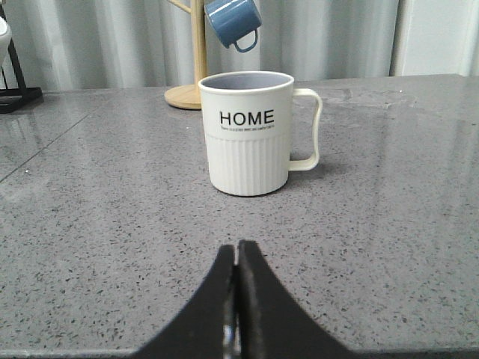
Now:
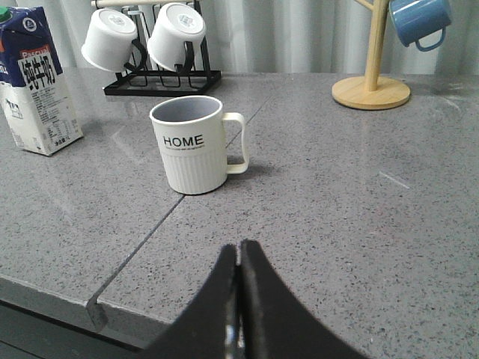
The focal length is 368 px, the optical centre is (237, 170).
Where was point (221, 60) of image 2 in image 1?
[43, 80]
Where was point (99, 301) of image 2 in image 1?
out of view
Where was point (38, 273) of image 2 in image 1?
out of view
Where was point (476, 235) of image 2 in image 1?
[302, 188]
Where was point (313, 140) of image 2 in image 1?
[144, 136]
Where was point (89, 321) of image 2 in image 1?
out of view
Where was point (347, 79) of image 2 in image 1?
[180, 87]
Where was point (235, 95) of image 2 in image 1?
[57, 107]
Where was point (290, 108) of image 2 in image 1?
[121, 113]
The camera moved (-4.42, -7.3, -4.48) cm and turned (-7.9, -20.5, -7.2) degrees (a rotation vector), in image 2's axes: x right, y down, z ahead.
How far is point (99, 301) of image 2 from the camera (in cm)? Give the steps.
In image 1: out of view, so can't triangulate
Estimated depth ≈ 31.8 cm
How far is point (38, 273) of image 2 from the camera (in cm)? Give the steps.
In image 1: out of view, so can't triangulate
Estimated depth ≈ 35.3 cm
